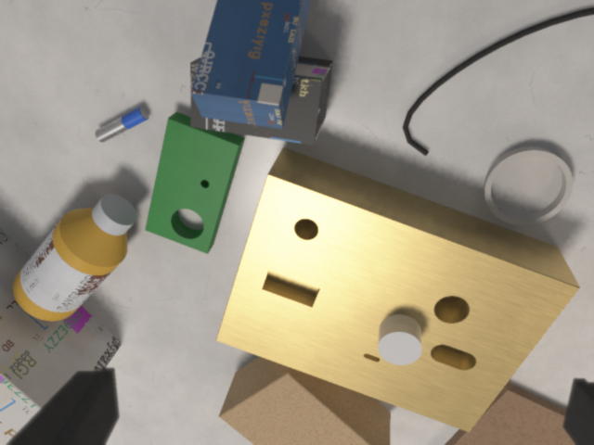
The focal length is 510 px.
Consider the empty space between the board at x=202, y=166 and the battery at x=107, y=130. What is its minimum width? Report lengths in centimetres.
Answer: Approx. 2 cm.
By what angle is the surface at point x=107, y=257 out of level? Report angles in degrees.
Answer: Approx. 56 degrees.
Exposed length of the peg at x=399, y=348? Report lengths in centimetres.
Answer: Approx. 2 cm.
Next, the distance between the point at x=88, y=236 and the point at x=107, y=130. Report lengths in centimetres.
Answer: Approx. 8 cm.
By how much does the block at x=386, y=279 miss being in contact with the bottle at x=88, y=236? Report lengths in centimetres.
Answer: Approx. 9 cm.
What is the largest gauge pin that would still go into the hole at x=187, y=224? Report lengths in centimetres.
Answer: Approx. 3 cm.
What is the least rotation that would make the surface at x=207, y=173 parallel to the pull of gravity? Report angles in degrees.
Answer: Approx. 90 degrees.
